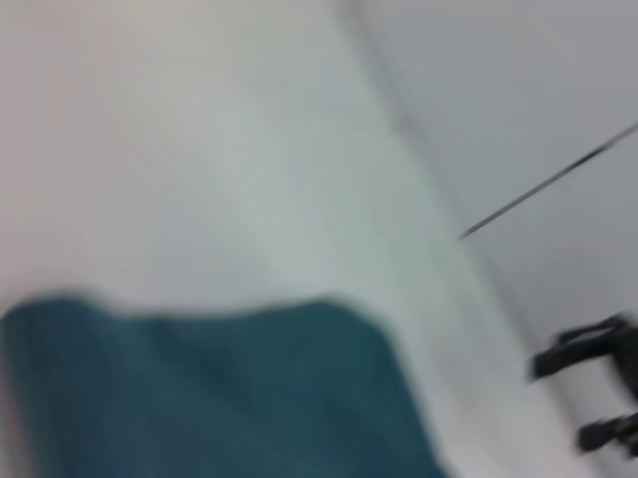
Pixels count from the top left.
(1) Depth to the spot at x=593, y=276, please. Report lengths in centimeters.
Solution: 75.7 cm.
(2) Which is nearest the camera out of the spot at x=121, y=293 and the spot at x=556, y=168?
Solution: The spot at x=121, y=293.
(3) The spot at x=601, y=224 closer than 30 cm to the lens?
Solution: Nope.
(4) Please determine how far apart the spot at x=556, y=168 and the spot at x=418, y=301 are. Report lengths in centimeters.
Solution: 31.3 cm.
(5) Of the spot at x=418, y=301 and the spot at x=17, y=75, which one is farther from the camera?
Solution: The spot at x=418, y=301.
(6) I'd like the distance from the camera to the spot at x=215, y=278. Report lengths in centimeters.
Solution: 37.7 cm.
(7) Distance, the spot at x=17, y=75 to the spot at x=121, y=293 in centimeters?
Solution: 13.7 cm.
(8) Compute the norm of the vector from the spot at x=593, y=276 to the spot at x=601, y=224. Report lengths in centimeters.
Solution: 6.5 cm.
